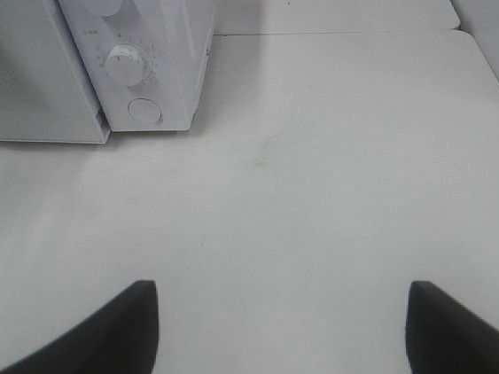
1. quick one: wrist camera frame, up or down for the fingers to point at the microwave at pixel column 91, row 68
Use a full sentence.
To be aimed dead at the microwave, I should move in my camera view up.
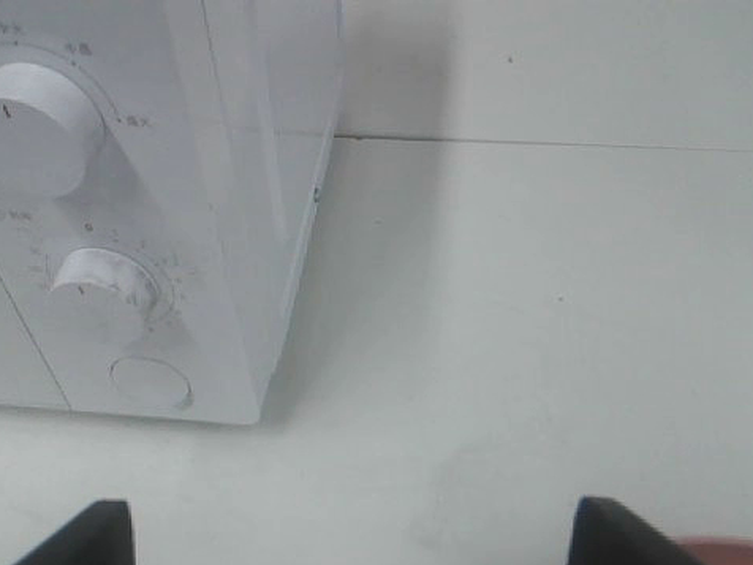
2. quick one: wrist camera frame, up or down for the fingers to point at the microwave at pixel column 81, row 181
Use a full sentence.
To be aimed dead at the microwave, I should move in my camera view up.
